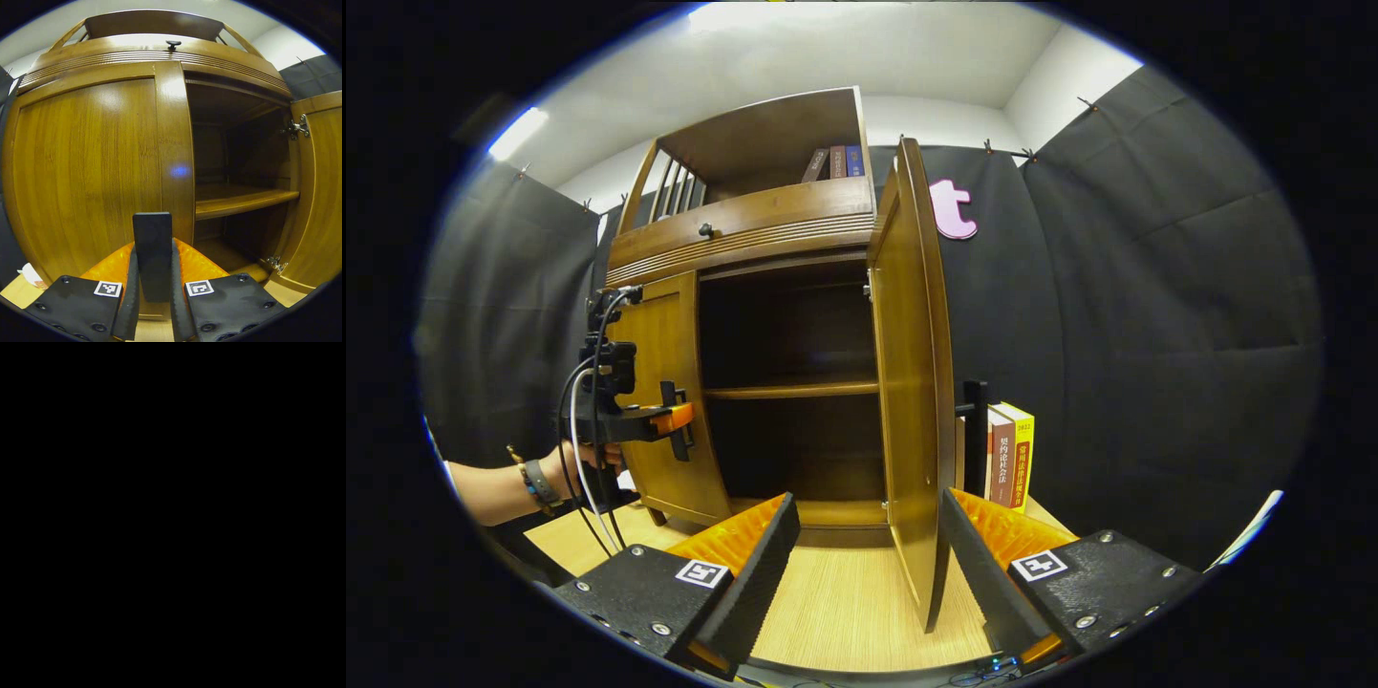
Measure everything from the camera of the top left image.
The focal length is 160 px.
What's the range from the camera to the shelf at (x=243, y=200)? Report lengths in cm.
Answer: approx. 23.9cm
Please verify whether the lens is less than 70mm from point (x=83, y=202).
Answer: no
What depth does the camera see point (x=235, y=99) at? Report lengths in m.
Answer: approx. 0.270m
